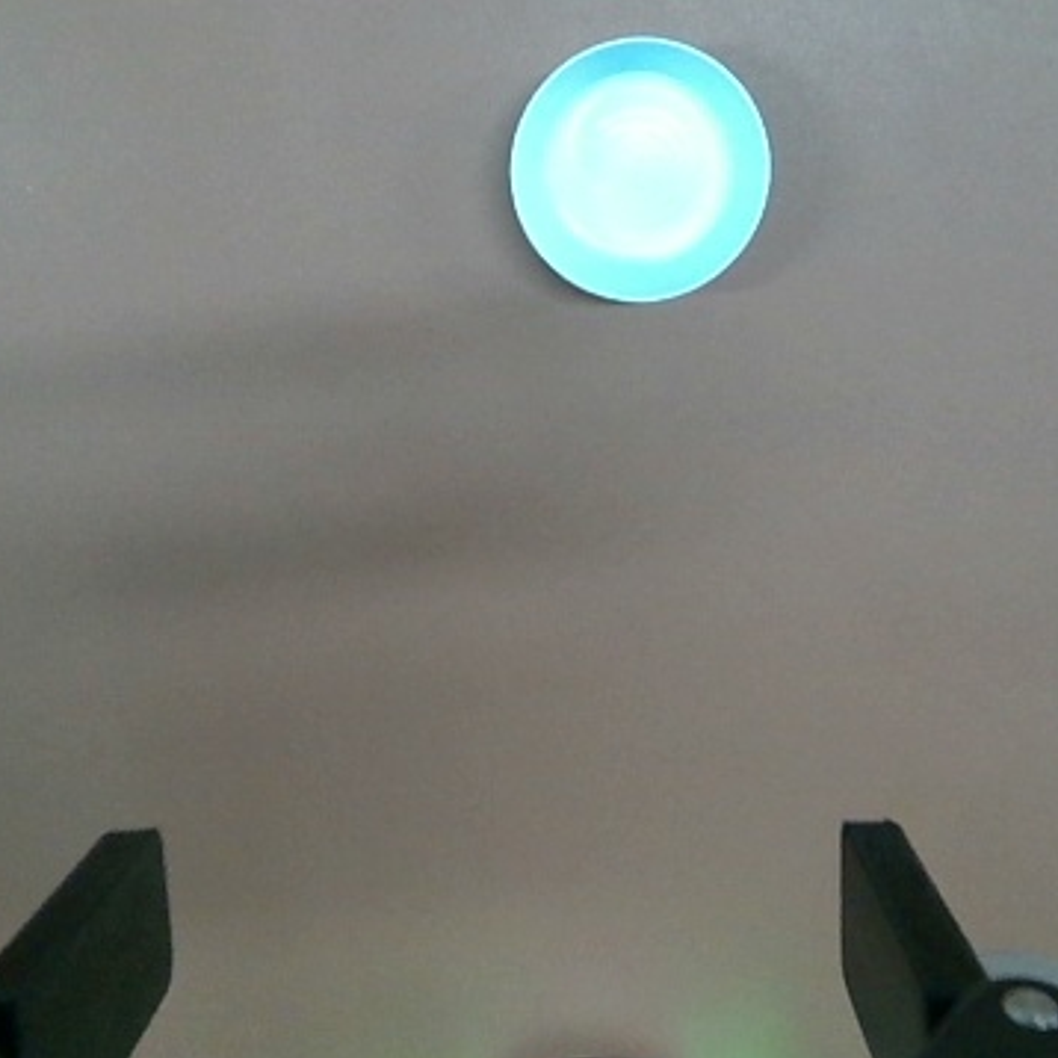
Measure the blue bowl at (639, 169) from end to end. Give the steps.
Physical size ~ 12.7 cm
Edges: (545, 265), (734, 77)
Apparent size = sqrt((734 - 545)**2 + (265 - 77)**2) = 267 px
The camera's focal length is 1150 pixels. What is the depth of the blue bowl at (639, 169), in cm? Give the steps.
Distance from the camera = focal length * physical size / apparent size = 1150 * 12.7 / 267 = 54.7 cm
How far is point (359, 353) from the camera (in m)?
0.60
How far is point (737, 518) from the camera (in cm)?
61.2
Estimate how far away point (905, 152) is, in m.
0.56
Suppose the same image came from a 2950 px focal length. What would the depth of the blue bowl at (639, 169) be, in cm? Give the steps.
Distance from the camera = focal length * physical size / apparent size = 2950 * 12.7 / 267 = 140.3 cm
